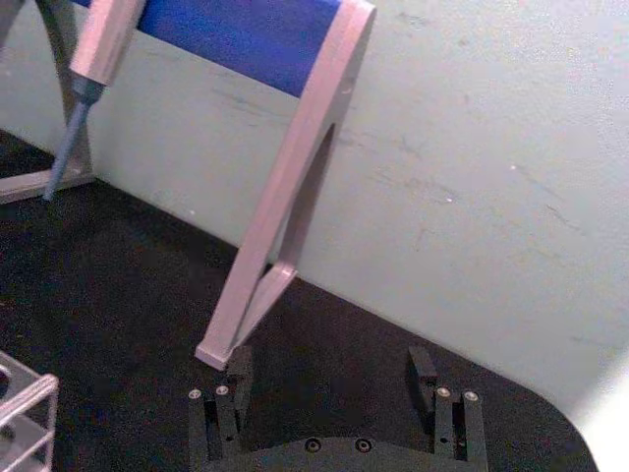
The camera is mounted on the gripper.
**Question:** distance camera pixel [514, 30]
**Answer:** 0.320 m

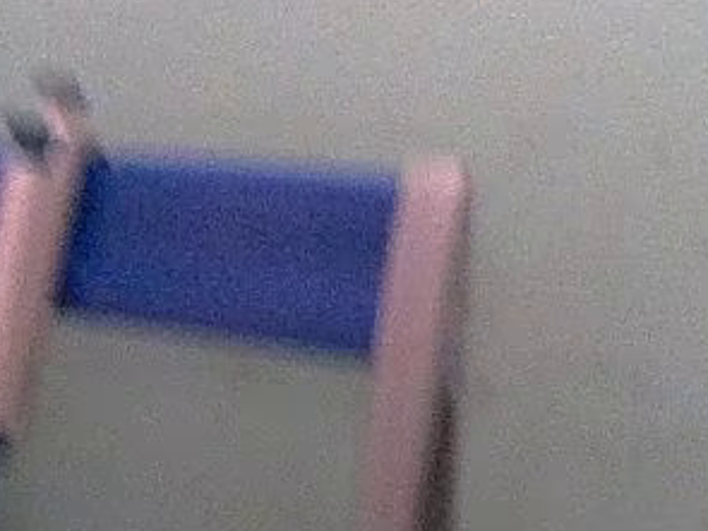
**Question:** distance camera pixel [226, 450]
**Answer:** 0.501 m

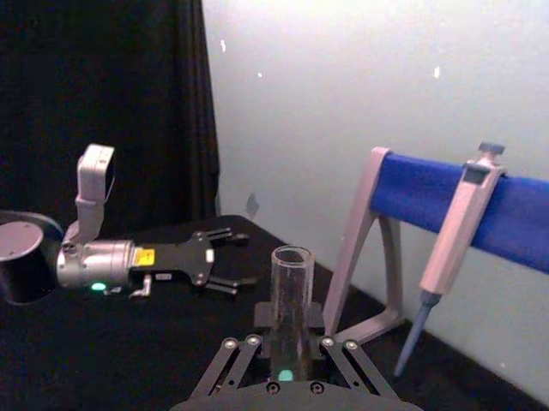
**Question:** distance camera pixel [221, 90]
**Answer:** 0.934 m

